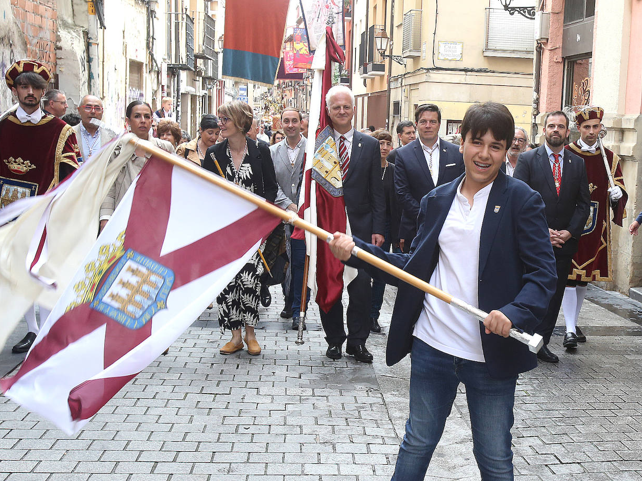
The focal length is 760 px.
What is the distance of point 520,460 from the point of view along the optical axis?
443 cm

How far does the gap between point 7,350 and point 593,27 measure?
974cm

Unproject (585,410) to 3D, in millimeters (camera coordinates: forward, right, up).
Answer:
(5317, 1848, -1189)

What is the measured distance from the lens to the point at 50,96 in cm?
726

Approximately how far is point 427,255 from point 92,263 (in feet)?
4.73

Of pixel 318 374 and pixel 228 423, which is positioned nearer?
pixel 228 423

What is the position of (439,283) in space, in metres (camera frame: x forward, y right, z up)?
(3.28, 0.51, -0.18)

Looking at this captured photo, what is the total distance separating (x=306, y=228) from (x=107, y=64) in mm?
15237

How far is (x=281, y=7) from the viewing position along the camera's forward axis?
853 centimetres

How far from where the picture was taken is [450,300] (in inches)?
120

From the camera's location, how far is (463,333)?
10.4ft

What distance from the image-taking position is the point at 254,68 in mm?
8784

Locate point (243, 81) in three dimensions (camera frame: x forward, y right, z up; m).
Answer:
(9.45, -0.97, 1.98)

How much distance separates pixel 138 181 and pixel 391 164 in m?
4.76

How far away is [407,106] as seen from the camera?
29.2m

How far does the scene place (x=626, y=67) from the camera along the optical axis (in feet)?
33.7

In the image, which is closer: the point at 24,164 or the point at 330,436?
the point at 330,436

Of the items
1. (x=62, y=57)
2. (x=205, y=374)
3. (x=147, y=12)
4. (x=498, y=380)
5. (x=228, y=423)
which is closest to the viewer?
(x=498, y=380)

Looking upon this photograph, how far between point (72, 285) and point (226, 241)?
70cm

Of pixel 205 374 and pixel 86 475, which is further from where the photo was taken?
pixel 205 374

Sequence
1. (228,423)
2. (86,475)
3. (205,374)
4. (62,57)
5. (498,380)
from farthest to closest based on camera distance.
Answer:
(62,57), (205,374), (228,423), (86,475), (498,380)

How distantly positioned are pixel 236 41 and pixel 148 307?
594 centimetres

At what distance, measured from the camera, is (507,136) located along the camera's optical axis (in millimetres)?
3179
